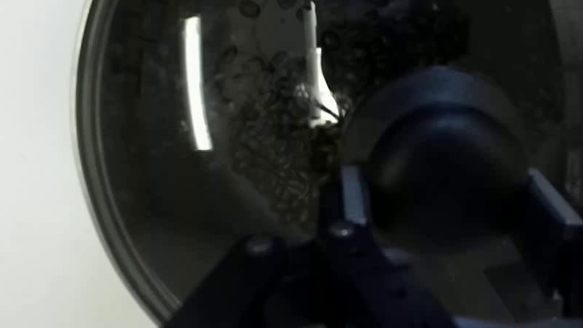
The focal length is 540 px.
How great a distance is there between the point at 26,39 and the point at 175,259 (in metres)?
0.17

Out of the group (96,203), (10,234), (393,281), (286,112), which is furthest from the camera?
(10,234)

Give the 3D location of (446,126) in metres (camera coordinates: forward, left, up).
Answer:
(0.147, -0.043, 0.011)

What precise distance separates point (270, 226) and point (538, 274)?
0.13m

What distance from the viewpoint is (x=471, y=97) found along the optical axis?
0.15 metres

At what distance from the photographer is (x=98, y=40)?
202 mm

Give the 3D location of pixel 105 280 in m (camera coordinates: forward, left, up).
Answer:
(0.358, 0.118, -0.074)

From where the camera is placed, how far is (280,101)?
0.24 metres

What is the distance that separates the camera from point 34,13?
0.30 m

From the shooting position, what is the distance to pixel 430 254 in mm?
157

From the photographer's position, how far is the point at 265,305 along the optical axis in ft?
0.36

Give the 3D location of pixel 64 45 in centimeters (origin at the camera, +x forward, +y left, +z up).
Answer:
(30.8, 12.6, 6.6)

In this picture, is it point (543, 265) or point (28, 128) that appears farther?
point (28, 128)

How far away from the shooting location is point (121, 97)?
0.22 metres

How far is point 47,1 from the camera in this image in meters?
0.30

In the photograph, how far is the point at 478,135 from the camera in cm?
14.6

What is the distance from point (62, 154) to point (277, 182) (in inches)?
6.04

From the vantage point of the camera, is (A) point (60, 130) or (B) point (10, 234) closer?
(A) point (60, 130)

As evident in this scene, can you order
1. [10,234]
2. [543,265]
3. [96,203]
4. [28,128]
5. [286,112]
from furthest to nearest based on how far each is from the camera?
[10,234]
[28,128]
[286,112]
[96,203]
[543,265]

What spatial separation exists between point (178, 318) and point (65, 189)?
0.862 ft

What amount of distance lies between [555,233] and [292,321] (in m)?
0.07

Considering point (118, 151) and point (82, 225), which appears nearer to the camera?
point (118, 151)

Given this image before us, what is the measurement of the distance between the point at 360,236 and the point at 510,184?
53 millimetres
